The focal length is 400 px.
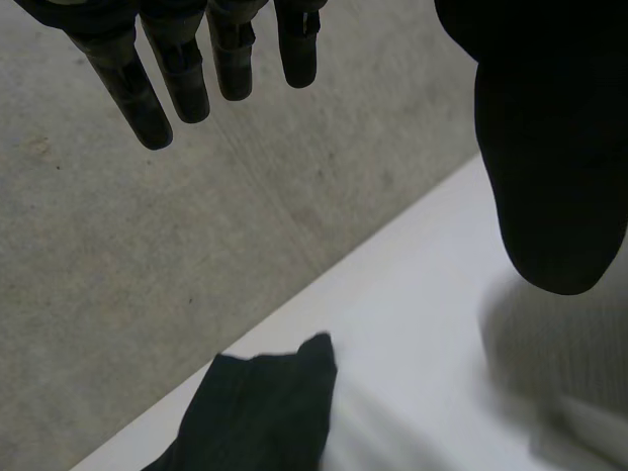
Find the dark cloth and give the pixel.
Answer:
(260, 416)

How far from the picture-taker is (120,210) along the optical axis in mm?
601

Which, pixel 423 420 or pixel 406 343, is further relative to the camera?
pixel 406 343

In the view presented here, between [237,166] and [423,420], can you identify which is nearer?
[423,420]

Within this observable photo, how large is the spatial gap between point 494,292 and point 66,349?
0.584 m

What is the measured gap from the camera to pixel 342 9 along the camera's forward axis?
0.726 meters

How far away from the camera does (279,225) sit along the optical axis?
690 mm

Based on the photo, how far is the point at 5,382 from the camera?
0.552m

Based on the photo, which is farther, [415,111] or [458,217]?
[415,111]

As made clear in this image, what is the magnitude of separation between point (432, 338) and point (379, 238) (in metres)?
0.362

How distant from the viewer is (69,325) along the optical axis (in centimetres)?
57.8

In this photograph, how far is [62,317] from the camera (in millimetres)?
575

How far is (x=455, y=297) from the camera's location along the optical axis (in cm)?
39.6

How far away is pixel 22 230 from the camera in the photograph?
557 millimetres

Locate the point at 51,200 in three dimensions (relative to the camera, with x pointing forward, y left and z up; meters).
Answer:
(0.568, 0.381, 0.050)

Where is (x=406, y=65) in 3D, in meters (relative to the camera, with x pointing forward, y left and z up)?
(0.777, -0.180, 0.334)

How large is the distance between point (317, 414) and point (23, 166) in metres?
0.531

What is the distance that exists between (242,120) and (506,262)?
46.6 centimetres
